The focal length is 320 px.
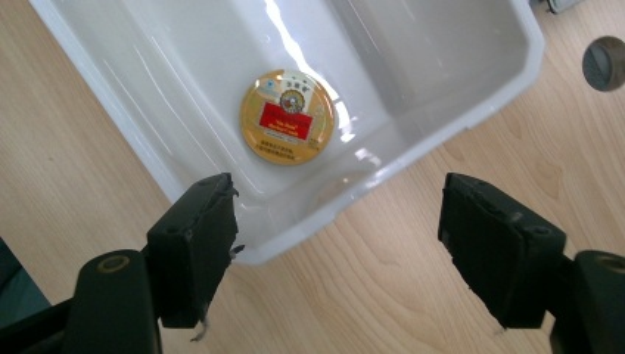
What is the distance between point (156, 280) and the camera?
0.068 m

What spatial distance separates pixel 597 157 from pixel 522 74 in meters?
0.222

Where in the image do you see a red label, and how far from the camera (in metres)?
(288,115), 0.241 metres

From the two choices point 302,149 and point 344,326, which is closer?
point 302,149

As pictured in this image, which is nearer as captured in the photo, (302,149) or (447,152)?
(302,149)

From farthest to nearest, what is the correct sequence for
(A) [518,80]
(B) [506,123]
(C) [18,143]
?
1. (B) [506,123]
2. (C) [18,143]
3. (A) [518,80]

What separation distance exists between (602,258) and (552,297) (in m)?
0.012

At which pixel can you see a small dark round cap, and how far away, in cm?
(605, 62), 28.6 cm

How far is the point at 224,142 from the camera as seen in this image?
0.254 m

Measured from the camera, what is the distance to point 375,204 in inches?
10.69

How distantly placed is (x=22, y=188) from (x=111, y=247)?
0.079 m

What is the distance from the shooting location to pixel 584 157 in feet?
0.954

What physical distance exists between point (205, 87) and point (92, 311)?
0.224 meters

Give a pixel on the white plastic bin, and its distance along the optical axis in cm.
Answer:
(472,117), 14.8 cm

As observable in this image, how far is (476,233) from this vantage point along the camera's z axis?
81 millimetres

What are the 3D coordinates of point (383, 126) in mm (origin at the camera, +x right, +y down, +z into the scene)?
(60, -42, 267)

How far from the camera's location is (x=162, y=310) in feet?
0.230

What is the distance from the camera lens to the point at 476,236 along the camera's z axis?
8.1 cm

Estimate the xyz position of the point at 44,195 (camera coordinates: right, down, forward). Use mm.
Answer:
(-206, 15, 245)

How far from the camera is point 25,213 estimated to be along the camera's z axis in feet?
0.802
